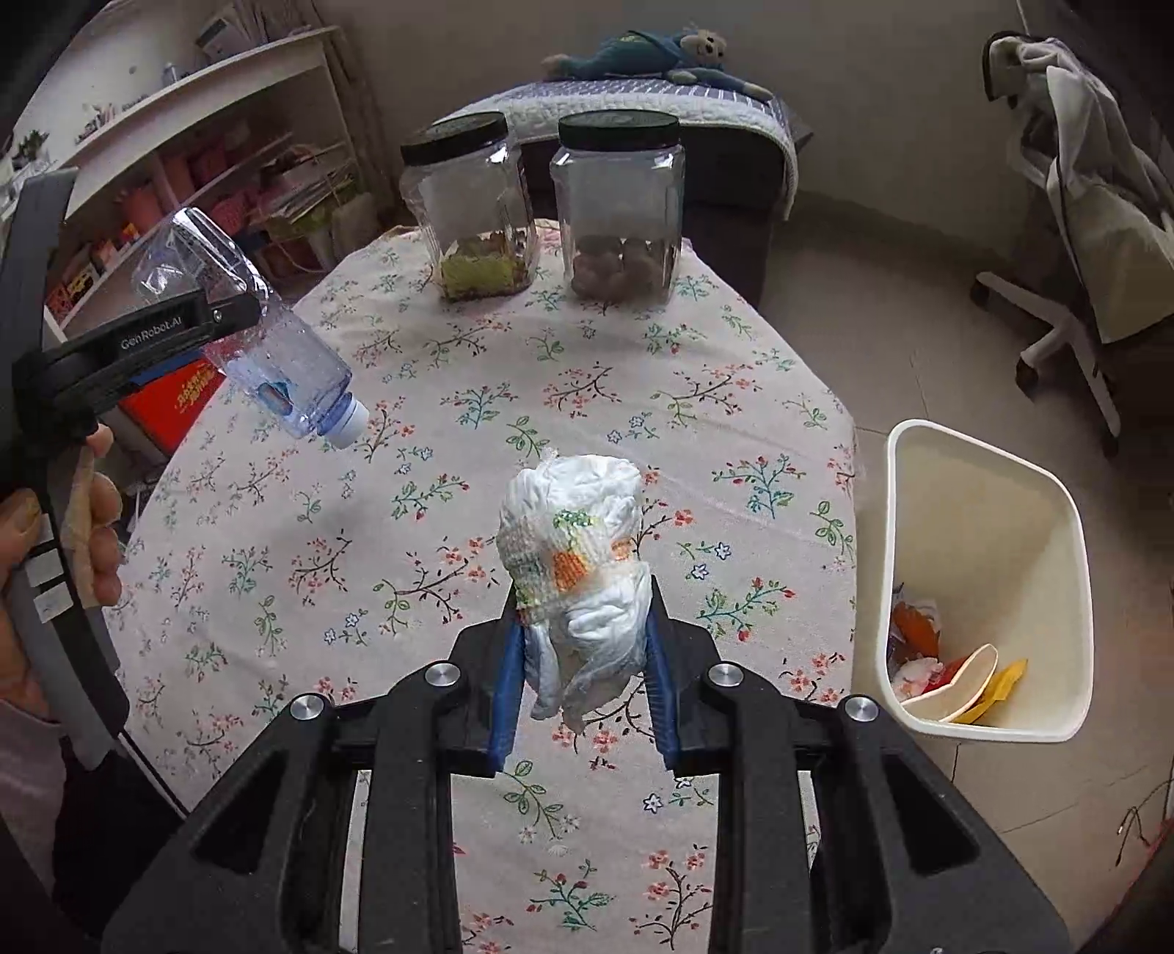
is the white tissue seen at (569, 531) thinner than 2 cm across No
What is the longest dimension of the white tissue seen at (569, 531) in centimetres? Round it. 6 cm
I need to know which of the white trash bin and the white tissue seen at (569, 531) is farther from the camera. The white trash bin
